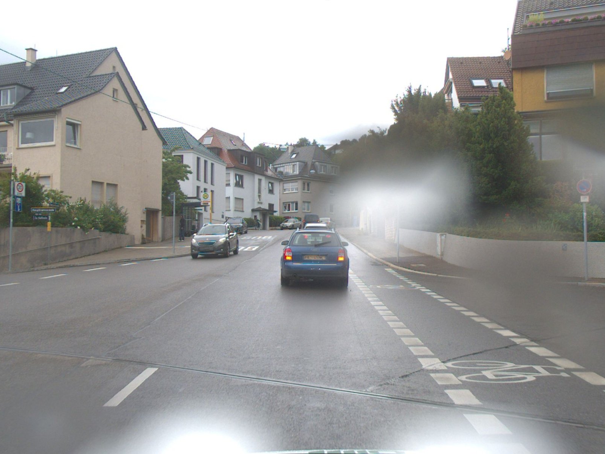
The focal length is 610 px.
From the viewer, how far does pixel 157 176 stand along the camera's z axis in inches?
1721

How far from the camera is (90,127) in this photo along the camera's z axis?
114 ft

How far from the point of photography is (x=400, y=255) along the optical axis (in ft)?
89.1

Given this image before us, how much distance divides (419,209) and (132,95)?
70.1ft

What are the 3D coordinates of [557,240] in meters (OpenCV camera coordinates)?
(8.49, 0.44, 20.02)

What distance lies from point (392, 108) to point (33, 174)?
819 inches

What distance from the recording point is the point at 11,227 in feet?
94.9

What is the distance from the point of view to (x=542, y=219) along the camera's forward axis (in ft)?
71.0

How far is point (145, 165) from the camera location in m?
42.5

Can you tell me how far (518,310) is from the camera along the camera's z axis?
11.5 metres

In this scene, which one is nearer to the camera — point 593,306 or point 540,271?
point 593,306

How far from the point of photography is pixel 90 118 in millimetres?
34700

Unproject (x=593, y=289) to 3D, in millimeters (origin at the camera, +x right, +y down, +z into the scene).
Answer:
(7769, 1599, 16053)

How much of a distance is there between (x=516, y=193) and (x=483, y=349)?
48.4 ft

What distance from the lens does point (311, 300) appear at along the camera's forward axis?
1293cm

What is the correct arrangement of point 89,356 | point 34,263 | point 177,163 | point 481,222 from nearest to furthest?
point 89,356 < point 481,222 < point 34,263 < point 177,163

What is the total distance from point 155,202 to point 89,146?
9.38m

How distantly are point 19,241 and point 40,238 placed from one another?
2.86 ft

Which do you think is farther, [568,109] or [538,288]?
[568,109]

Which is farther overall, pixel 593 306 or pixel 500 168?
pixel 500 168

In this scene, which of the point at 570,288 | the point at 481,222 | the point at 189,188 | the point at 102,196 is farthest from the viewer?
the point at 189,188

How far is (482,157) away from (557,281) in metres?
5.46

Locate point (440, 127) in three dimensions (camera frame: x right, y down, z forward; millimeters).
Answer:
(5548, -3810, 24398)
